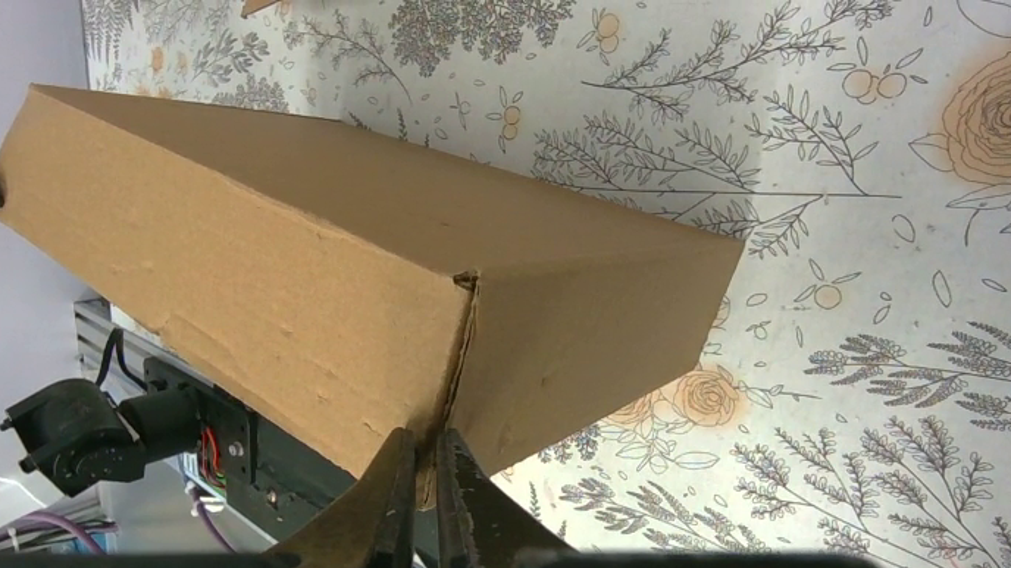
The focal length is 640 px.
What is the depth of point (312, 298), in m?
0.161
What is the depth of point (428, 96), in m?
0.356
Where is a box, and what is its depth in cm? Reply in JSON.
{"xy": [288, 279], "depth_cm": 16.6}
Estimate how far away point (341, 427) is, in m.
0.161
